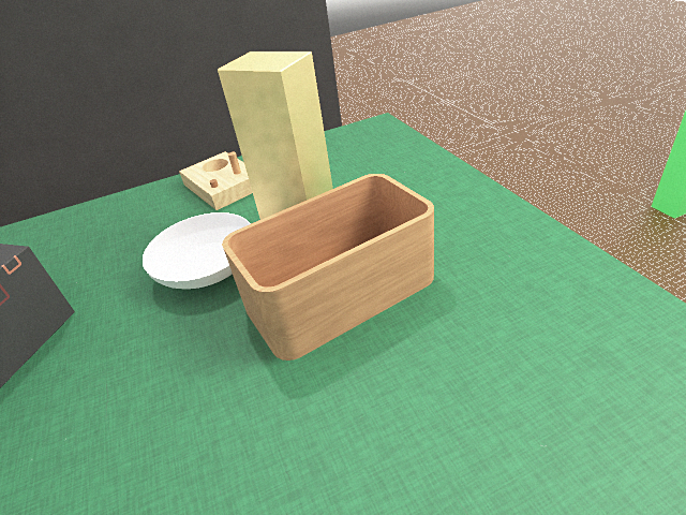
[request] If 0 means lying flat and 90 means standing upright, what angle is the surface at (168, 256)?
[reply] 36°
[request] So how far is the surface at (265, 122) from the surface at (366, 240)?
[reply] 131 millimeters
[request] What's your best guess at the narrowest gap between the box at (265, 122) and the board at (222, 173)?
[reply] 82 millimeters
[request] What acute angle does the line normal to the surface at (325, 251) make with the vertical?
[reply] 90°
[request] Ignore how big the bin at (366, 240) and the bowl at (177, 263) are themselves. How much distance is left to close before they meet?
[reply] 18 millimeters
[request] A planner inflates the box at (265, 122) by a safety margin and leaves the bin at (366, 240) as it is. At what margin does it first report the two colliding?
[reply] 8 millimeters
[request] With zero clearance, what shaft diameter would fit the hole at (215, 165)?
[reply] 30 millimeters
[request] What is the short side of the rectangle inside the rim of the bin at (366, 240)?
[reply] 69 millimeters
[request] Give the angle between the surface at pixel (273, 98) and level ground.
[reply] 90°
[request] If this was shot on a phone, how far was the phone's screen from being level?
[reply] 51°
